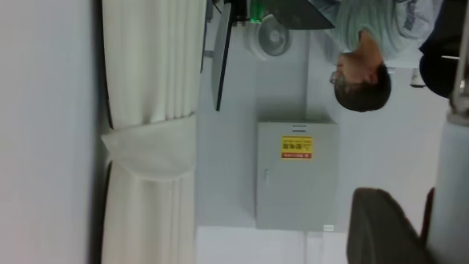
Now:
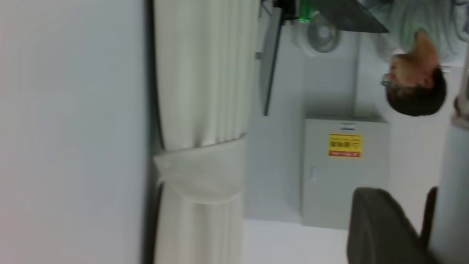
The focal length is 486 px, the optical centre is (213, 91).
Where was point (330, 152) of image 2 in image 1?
[282, 155]
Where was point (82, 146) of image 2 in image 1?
[23, 107]
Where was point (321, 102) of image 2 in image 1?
[273, 105]
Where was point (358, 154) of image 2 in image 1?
[310, 155]
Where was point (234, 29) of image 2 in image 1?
[182, 4]
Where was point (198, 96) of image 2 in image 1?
[147, 71]
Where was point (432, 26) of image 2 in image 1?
[375, 24]
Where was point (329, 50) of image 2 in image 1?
[280, 54]
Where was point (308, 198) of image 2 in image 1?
[262, 201]
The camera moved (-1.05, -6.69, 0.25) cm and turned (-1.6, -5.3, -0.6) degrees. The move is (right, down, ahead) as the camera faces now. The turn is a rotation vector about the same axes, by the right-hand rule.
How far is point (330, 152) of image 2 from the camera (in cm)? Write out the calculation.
Match in image 1: (282, 155)
Lens distortion: small
Without the rotation = (282, 155) rotated by (1.6, 5.3, 0.6) degrees = (328, 143)
Parallax in y = 143 - 152 = -9 px, too small to triangulate
Depth by eye ≈ 355.3 cm
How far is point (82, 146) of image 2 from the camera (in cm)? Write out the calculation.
Match in image 1: (23, 107)
Lens distortion: small
Without the rotation = (23, 107) rotated by (1.6, 5.3, 0.6) degrees = (73, 91)
Parallax in y = 91 - 146 = -55 px
Pixels from centre = 91 - 91 = 0 px
Depth = (focal length * move down - pixels from centre * move ahead) / parallax = (486 * (-6.69) - 0 * 0.25) / (-55) = (-3251.34 - 0) / (-55) = -3251.34 / (-55) = 59.1 cm
